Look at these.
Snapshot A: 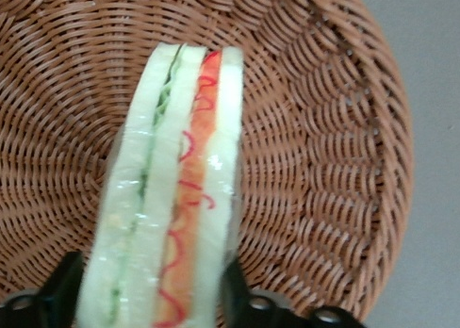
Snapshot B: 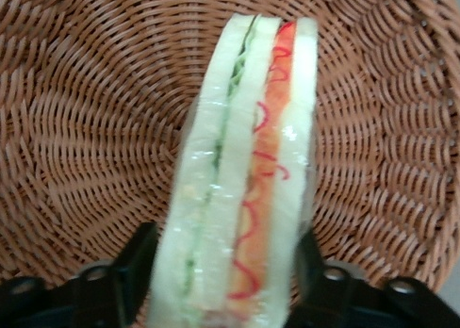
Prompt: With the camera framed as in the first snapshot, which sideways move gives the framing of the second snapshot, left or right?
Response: left

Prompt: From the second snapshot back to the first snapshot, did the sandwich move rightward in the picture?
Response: no

